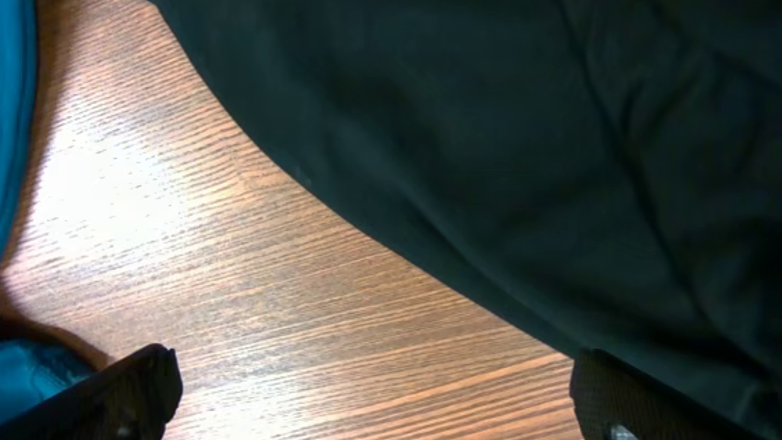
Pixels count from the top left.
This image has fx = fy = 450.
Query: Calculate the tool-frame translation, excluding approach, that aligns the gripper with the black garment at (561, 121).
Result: Right 0.081 meters / up 0.022 meters
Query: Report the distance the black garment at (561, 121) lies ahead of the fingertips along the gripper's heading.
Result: 0.123 meters
